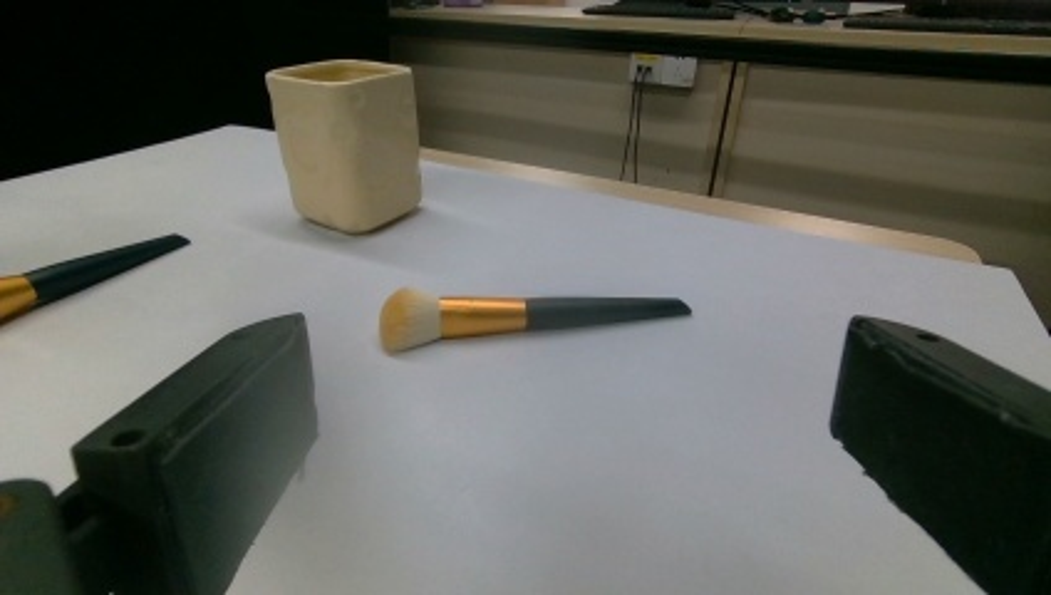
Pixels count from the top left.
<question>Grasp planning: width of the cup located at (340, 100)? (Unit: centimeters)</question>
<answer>approximately 9.9 centimetres</answer>
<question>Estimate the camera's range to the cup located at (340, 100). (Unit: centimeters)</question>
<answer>approximately 34.5 centimetres</answer>
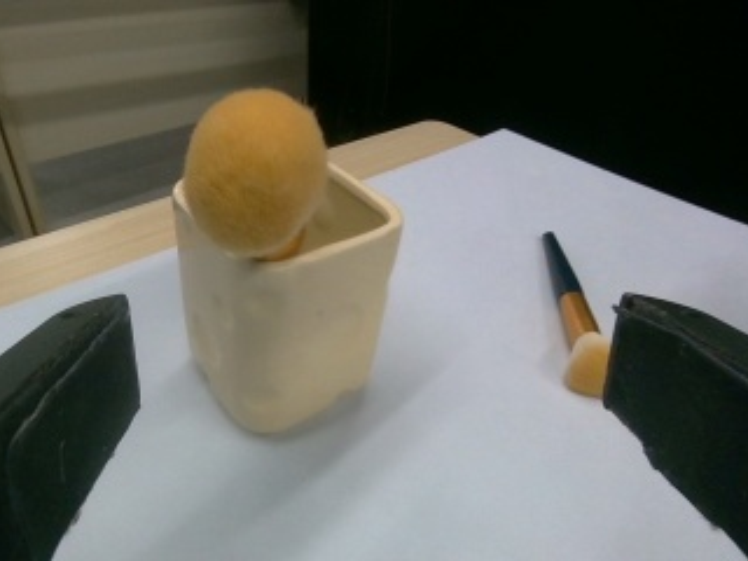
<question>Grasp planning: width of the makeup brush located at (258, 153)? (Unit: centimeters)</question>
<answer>approximately 4.0 centimetres</answer>
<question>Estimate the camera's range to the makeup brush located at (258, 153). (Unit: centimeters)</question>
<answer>approximately 13.3 centimetres</answer>
